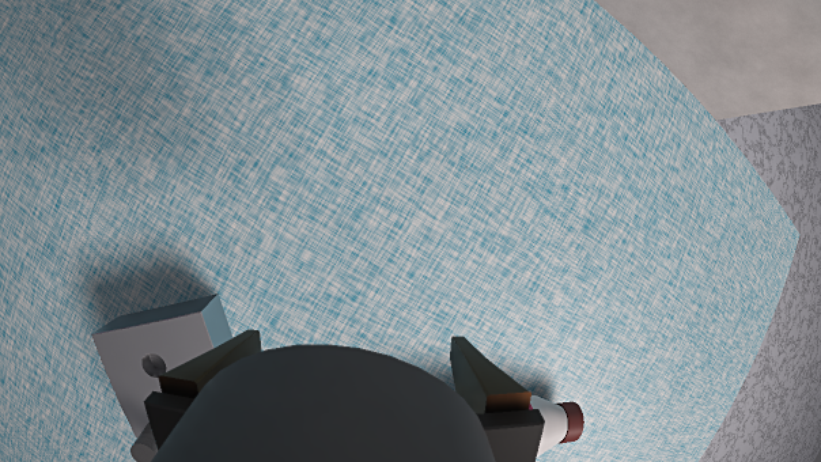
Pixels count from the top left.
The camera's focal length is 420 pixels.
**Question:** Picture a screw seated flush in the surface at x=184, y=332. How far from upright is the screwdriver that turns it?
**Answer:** roughly 0°

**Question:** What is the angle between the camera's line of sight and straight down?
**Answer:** roughly 13°

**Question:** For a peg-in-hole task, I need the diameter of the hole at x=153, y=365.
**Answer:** roughly 1.5cm

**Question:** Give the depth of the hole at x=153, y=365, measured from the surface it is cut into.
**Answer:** roughly 1.2cm

